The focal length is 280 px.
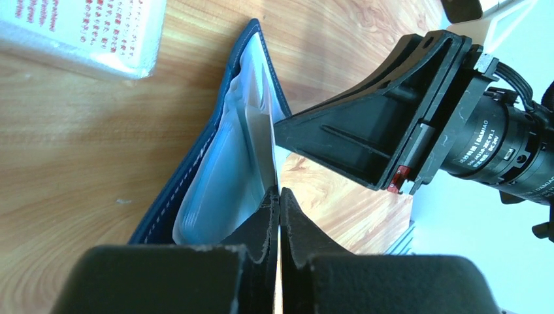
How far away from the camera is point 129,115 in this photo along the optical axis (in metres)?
0.133

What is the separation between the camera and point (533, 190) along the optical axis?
0.180 m

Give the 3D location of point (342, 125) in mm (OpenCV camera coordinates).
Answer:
(39, -22, 182)

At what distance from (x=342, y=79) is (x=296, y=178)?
11.7 centimetres

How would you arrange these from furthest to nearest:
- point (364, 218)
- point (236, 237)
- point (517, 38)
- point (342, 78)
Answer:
point (517, 38) → point (364, 218) → point (342, 78) → point (236, 237)

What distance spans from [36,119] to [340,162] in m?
0.158

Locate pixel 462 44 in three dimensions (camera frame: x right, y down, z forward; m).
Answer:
(0.097, -0.062, 0.150)

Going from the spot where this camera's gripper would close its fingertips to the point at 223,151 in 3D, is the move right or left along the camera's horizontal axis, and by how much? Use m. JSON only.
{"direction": "left", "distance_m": 0.031}

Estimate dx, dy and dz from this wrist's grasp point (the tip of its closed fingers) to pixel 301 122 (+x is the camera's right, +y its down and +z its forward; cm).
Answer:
(1.4, -4.2, 3.4)

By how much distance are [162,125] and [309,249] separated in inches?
4.27

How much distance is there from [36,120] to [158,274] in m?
0.112

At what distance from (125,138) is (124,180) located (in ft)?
0.067

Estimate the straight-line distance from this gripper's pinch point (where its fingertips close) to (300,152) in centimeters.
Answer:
4.9

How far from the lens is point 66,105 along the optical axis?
112 millimetres

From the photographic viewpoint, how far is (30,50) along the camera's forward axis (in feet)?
0.273

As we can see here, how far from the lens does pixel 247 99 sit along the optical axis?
16.6 cm

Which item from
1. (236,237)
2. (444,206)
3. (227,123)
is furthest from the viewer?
(444,206)

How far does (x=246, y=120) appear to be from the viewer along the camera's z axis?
163mm

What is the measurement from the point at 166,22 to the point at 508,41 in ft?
2.325

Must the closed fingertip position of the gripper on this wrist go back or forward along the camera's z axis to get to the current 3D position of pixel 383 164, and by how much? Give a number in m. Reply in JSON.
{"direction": "forward", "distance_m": 0.030}

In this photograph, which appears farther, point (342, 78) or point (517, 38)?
point (517, 38)

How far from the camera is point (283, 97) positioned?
211 mm

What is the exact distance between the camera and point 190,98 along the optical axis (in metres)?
0.157

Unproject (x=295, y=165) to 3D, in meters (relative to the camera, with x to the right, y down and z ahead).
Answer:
(0.012, 0.005, 0.252)

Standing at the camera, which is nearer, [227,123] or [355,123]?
[227,123]

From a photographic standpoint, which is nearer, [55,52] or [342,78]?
[55,52]

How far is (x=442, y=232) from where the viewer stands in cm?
69.4
